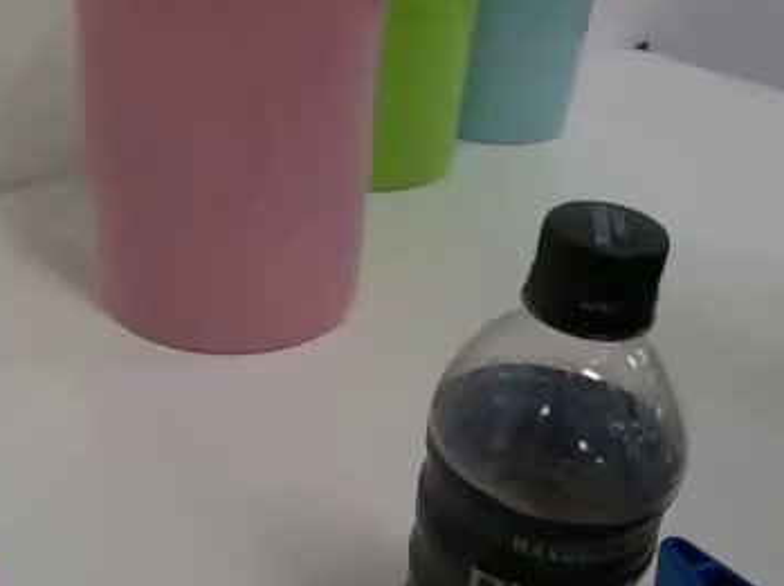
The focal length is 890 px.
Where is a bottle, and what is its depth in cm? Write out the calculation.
Pixel: (542, 501)
Edges: (421, 472), (665, 511)
Apparent size = sqrt((665 - 421)^2 + (511 - 472)^2) = 247 px
Real size ≈ 6.4 cm
Distance from the camera = focal length * real size / apparent size = 890 * 6.4 / 247 = 23.1 cm
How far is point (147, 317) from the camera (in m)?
0.477
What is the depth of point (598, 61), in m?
1.004
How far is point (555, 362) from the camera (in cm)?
21.7
